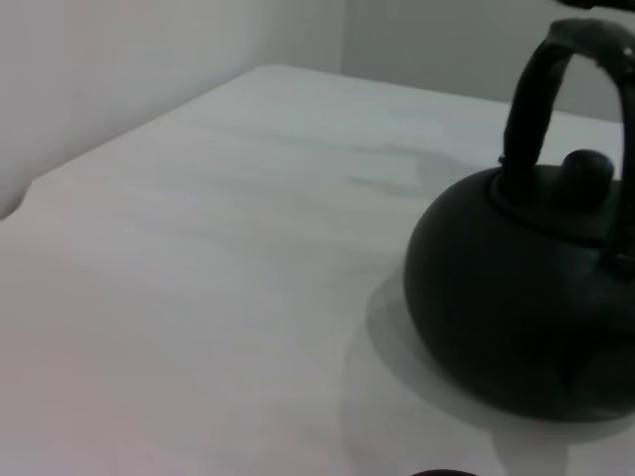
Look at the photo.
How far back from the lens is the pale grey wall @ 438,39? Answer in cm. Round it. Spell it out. Eighty-one centimetres
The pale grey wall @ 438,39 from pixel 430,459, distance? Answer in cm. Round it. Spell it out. Sixty-seven centimetres
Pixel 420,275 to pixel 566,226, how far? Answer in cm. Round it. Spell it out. Six centimetres
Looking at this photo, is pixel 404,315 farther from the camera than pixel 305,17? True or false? False
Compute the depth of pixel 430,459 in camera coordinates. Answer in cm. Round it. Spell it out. Twenty-five centimetres
